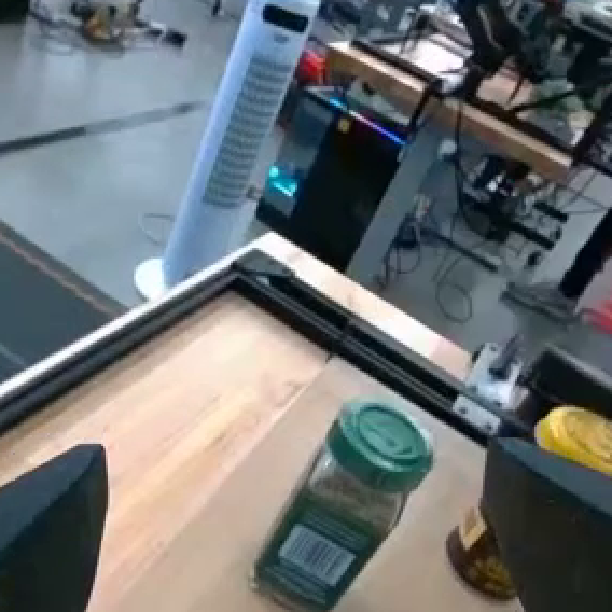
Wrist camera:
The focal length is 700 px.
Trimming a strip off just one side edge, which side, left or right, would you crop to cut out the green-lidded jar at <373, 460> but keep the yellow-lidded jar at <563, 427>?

Left

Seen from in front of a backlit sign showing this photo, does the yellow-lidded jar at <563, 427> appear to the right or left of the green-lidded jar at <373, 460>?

Right

